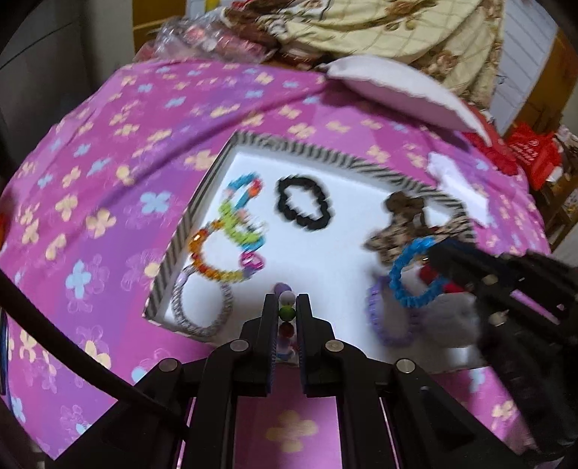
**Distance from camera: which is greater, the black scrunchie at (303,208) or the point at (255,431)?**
The black scrunchie at (303,208).

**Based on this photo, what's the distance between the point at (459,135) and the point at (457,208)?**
41.2 cm.

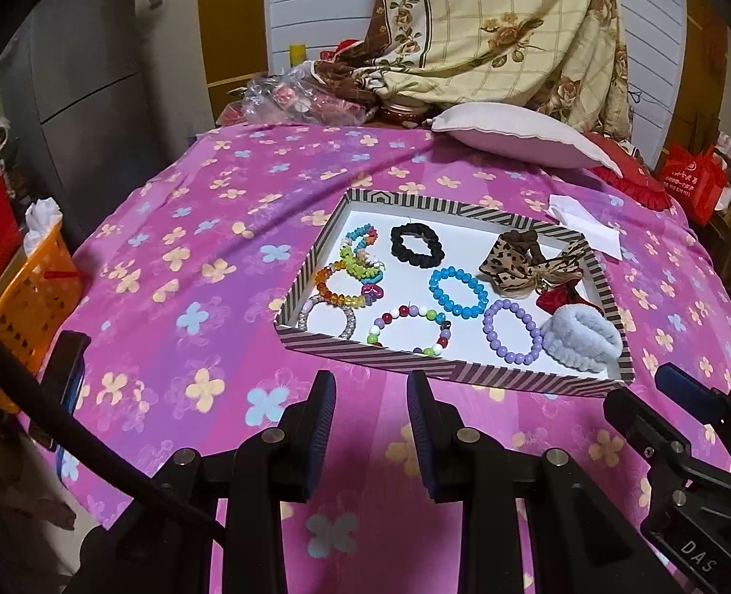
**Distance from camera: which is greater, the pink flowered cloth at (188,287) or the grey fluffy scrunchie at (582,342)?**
The pink flowered cloth.

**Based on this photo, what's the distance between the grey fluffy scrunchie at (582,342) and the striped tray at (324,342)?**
22.5 cm.

